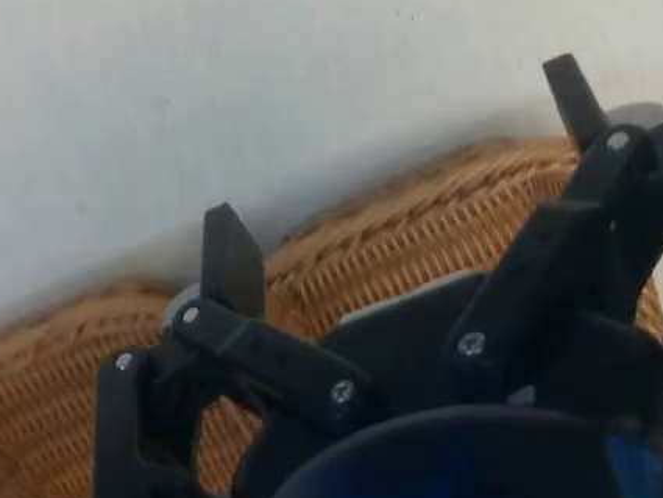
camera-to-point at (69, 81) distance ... 431 mm
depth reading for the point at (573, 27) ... 434 mm
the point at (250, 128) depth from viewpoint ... 450 mm
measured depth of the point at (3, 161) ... 451 mm
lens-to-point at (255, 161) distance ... 460 mm
